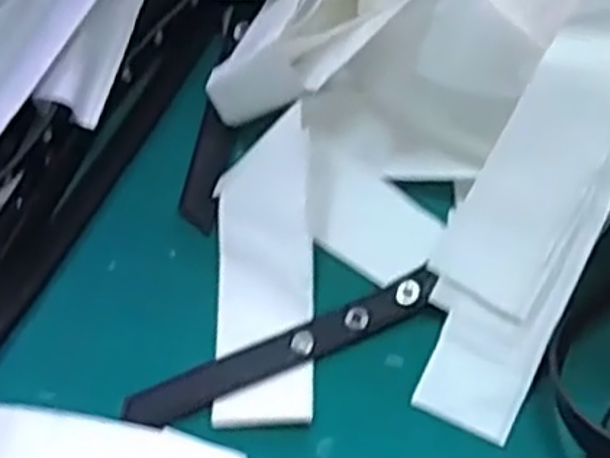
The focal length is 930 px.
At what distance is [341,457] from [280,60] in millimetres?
200

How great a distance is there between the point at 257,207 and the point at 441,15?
0.127 metres

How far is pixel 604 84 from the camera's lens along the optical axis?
0.410m

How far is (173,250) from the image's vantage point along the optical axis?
475 mm

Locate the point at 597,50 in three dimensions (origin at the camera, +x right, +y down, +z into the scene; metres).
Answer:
(0.126, -0.077, 0.410)

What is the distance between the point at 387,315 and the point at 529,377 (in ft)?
0.234

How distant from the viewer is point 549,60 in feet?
1.373

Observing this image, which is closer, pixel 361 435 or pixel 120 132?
pixel 361 435

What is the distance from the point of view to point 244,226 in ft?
1.524

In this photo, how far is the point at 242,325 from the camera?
0.446 meters

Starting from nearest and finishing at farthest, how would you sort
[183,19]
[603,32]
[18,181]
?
[603,32]
[18,181]
[183,19]

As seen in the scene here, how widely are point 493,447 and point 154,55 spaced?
0.279m

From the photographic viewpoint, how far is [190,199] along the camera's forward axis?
485 millimetres

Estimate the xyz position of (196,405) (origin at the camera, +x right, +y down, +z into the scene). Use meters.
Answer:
(-0.051, 0.082, 0.425)

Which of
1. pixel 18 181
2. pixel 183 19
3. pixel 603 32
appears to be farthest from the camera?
pixel 183 19

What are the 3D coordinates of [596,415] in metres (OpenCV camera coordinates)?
(0.134, 0.086, 0.430)

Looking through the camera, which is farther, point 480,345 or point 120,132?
point 120,132

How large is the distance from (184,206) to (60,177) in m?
0.067

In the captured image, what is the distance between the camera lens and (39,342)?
446 millimetres

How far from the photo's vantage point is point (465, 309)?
1.428 ft

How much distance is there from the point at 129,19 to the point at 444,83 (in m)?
0.180

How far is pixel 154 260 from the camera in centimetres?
47.2
